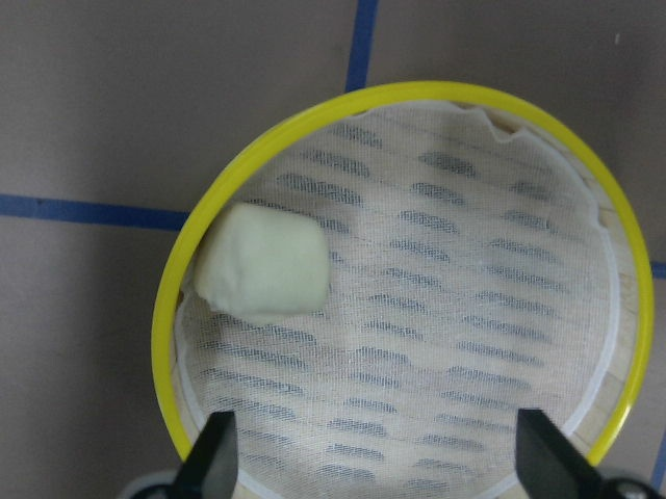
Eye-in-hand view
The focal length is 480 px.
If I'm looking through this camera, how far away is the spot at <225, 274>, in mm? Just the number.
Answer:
178
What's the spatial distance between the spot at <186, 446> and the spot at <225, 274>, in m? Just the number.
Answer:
0.078
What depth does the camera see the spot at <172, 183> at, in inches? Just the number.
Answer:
9.2
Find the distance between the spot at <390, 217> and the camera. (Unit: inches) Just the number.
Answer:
9.3
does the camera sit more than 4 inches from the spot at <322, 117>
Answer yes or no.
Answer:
Yes.
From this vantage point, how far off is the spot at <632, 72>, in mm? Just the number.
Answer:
258
